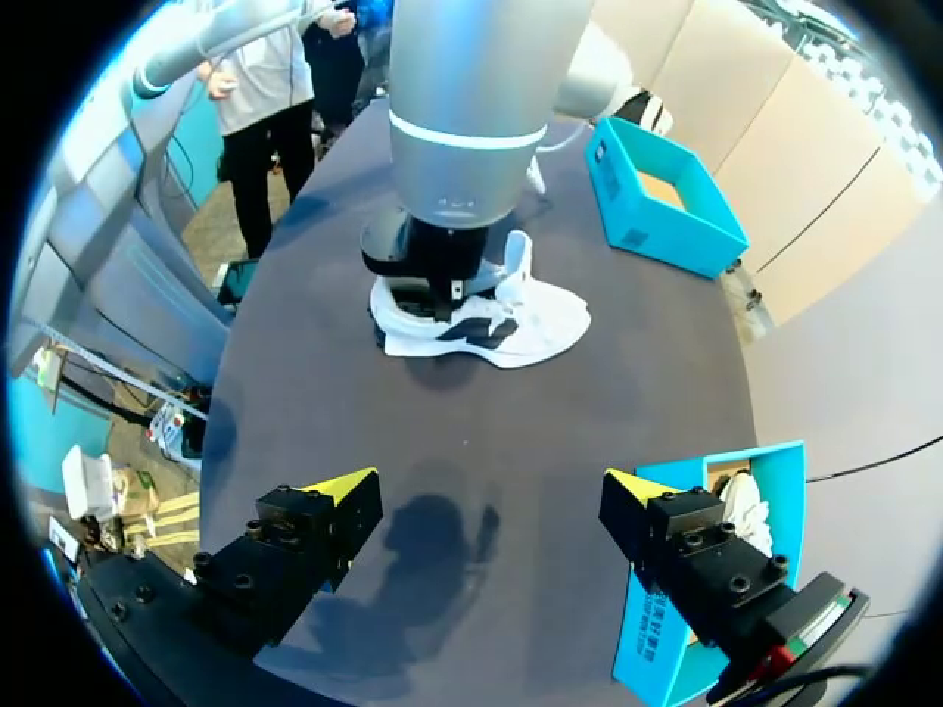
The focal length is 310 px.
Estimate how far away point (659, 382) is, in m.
0.454
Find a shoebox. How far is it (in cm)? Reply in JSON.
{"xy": [666, 212], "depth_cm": 43.5}
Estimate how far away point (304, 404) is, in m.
0.358
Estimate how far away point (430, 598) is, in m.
0.298
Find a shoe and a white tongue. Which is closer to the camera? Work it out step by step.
Shoe: pixel (519, 327), depth ≈ 37.8 cm
White tongue: pixel (509, 287), depth ≈ 34.3 cm
Depths: 34.3 < 37.8
Closer to the camera: white tongue
